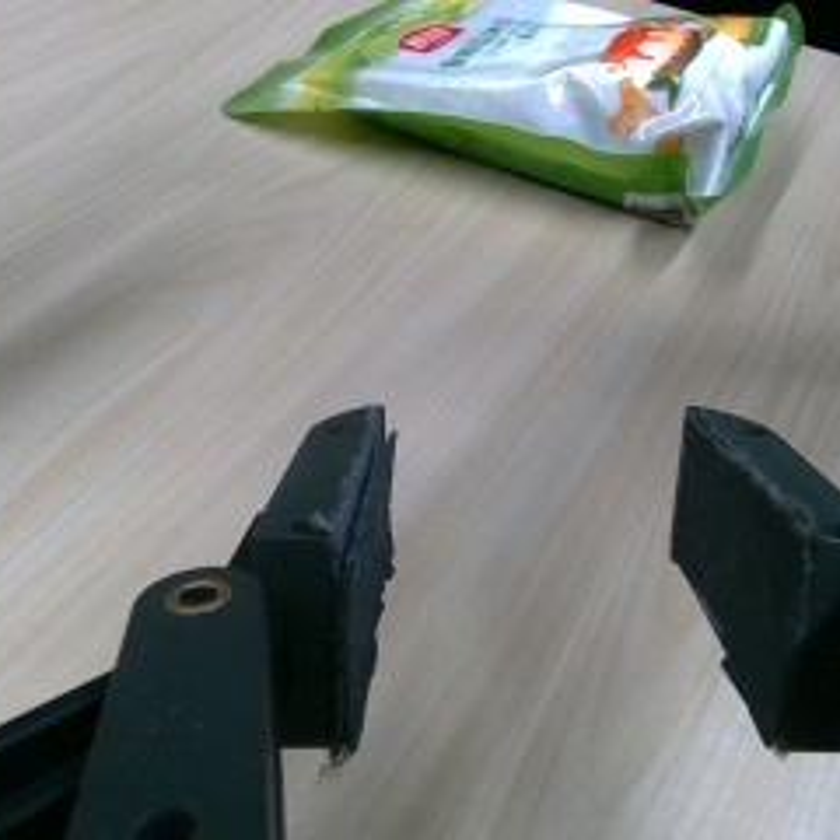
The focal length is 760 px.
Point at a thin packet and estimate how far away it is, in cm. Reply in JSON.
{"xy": [610, 103], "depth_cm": 26.7}
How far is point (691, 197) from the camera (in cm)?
26.5
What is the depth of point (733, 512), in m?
0.089
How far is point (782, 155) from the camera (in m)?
0.319
